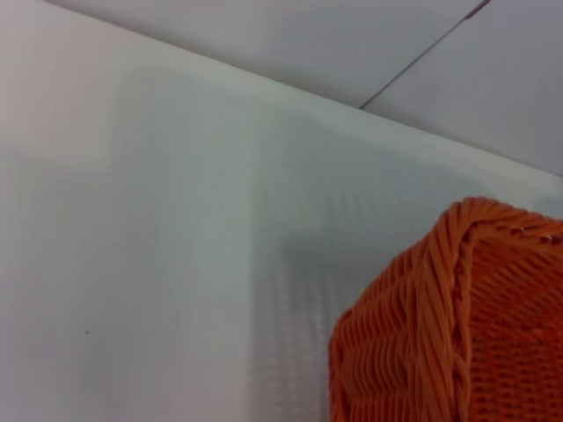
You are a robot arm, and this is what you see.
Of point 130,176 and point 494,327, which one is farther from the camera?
point 494,327
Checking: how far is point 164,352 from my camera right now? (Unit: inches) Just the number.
10.8
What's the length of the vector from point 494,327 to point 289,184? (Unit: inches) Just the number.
6.5
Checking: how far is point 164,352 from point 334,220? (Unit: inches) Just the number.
6.0
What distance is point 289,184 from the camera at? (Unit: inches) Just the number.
14.2
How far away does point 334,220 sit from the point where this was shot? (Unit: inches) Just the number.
14.6
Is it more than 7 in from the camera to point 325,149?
Yes
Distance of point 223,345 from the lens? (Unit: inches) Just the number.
11.5
